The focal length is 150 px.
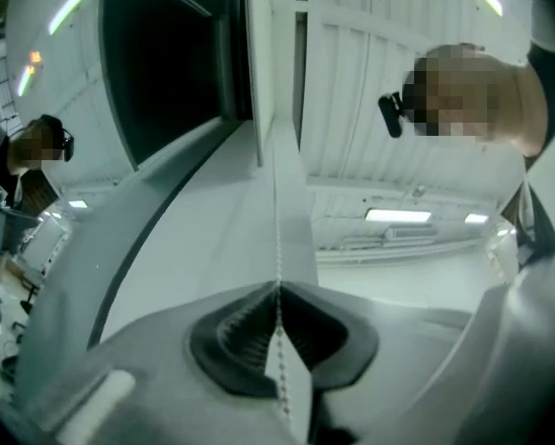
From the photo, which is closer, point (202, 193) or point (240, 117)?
point (202, 193)

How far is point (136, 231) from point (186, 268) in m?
0.170

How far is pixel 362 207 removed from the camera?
202.8cm

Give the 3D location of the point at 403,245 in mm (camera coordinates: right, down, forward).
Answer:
(2313, 468, 2372)

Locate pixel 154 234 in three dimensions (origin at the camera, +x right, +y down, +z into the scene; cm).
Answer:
(-25.3, 3.0, 26.3)

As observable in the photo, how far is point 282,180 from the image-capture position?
0.415 meters

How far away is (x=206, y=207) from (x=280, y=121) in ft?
3.045

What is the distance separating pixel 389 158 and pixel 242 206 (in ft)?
6.365

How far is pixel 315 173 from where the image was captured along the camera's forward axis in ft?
5.574

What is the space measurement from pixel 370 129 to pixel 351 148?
27.9 cm

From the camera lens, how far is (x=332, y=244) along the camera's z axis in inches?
107.67

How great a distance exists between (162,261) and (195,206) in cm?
14.6

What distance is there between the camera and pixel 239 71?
0.713 meters

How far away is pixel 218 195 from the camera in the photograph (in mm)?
358

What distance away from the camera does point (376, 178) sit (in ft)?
5.549

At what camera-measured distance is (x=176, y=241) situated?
260 millimetres

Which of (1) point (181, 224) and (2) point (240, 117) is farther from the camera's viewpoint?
(2) point (240, 117)

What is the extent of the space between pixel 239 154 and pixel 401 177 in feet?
7.042

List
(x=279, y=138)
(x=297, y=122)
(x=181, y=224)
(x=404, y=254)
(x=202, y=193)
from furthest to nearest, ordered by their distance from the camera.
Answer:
(x=404, y=254)
(x=297, y=122)
(x=279, y=138)
(x=202, y=193)
(x=181, y=224)

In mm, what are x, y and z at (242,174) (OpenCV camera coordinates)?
(-102, -140, 425)

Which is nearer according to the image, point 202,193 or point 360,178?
point 202,193

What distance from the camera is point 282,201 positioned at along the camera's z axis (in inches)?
14.07

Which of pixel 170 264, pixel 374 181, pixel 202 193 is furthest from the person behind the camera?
pixel 374 181
